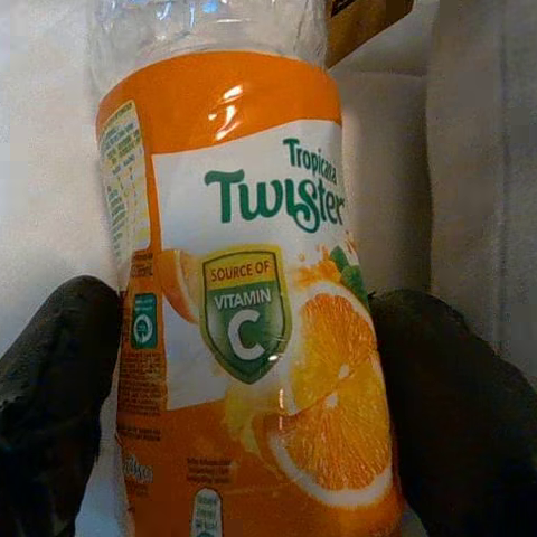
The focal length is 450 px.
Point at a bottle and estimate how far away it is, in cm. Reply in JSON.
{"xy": [255, 427], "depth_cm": 7.0}
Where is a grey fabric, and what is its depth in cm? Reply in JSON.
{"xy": [496, 75], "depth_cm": 9.4}
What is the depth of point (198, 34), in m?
0.085
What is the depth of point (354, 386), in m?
0.073
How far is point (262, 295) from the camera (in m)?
0.074
